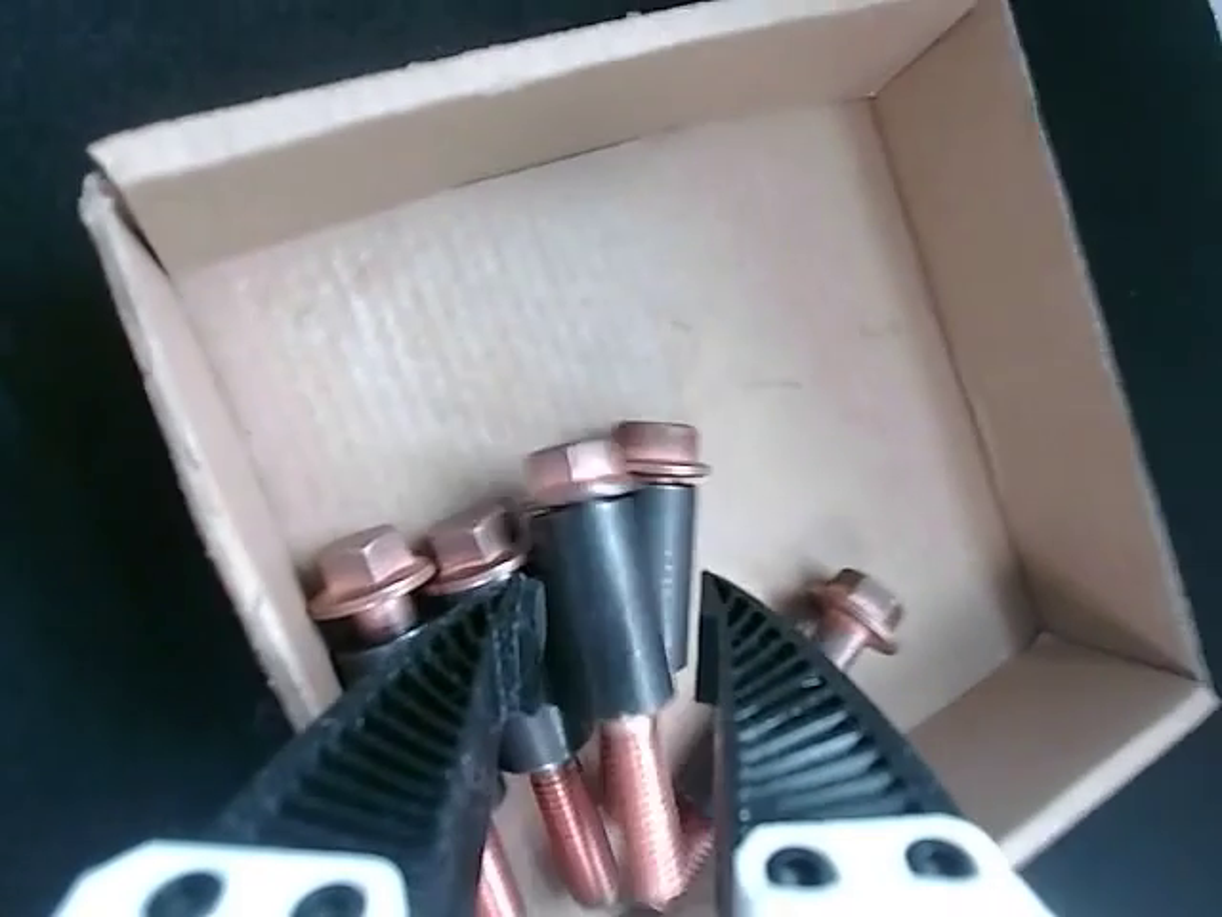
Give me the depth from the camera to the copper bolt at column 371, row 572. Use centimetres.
13.8 centimetres

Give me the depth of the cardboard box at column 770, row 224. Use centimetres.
18.0 centimetres

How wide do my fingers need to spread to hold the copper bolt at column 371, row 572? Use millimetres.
15 millimetres

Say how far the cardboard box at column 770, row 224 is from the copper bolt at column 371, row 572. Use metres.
0.106 metres

